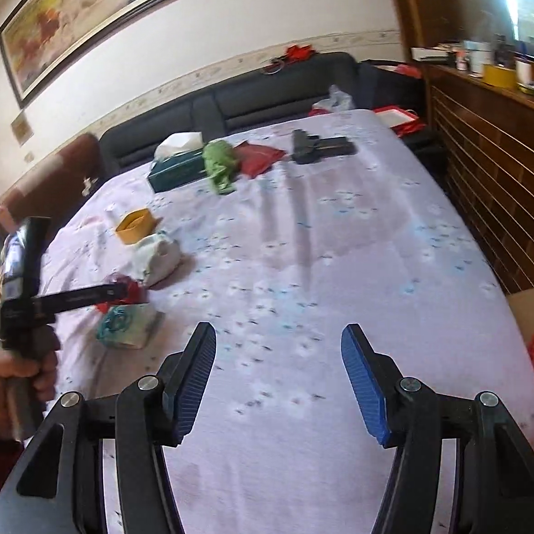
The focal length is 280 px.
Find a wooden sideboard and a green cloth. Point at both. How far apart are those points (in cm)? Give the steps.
Wooden sideboard: pixel (509, 201), depth ≈ 55.8 cm
Green cloth: pixel (220, 162), depth ≈ 50.4 cm
Difference in the image plane ≈ 74.1 cm
Depth difference = 55.8 - 50.4 = 5.4 cm
Distance = √(difference in the image plane² + depth difference²) = √(74.1² + 5.4²) = 74.3 cm
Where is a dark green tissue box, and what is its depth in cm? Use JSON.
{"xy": [182, 168], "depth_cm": 54.4}
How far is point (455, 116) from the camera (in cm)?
75.2
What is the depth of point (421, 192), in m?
0.34
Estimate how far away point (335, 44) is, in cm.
130.8
